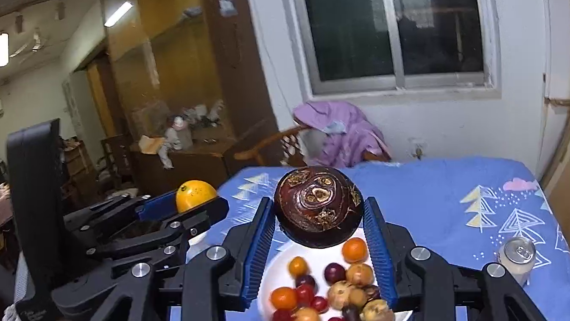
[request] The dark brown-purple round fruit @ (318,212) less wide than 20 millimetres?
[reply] no
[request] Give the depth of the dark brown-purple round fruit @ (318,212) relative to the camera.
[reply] 109 millimetres
